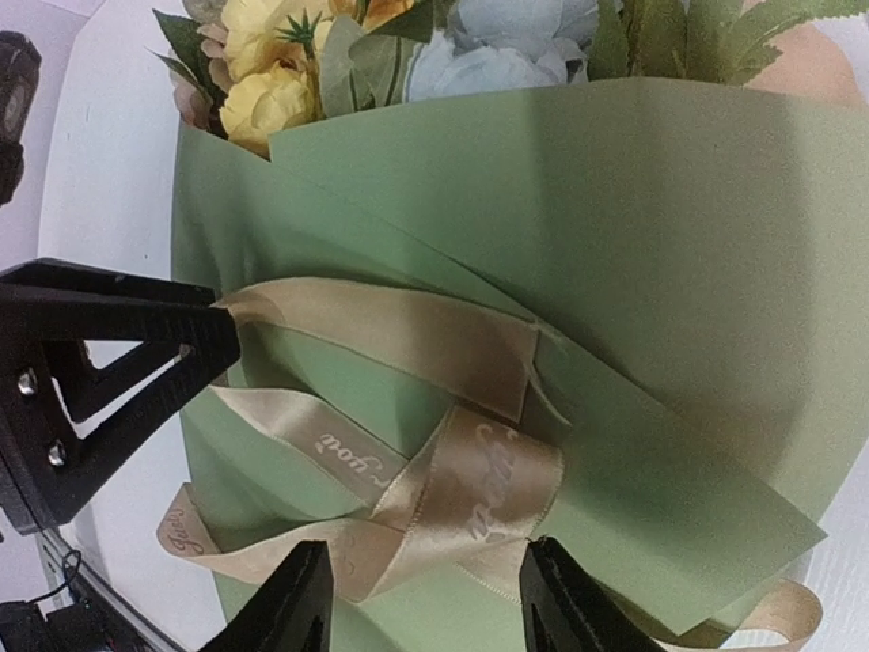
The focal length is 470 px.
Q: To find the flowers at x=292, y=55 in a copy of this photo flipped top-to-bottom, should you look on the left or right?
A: Left.
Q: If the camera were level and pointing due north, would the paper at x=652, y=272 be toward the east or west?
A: East.
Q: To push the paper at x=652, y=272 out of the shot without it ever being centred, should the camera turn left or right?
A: Left.
